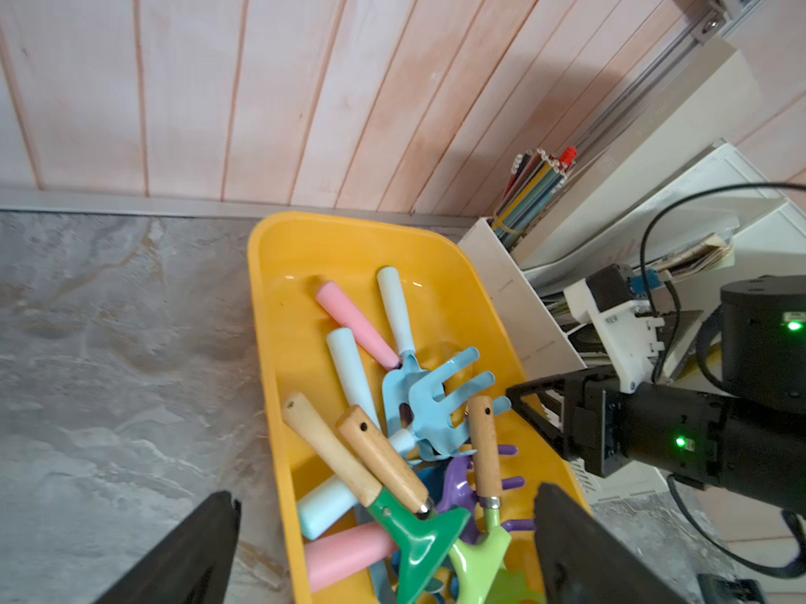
Query: Scanning the camera image from right to left, does the round-ended wooden handle at (300, 413) show up later than the gripper?
Result: yes
Query: If the round-ended wooden handle at (300, 413) were removed, would the number of items to the left of the gripper, from the camera's view, go down?
Result: yes
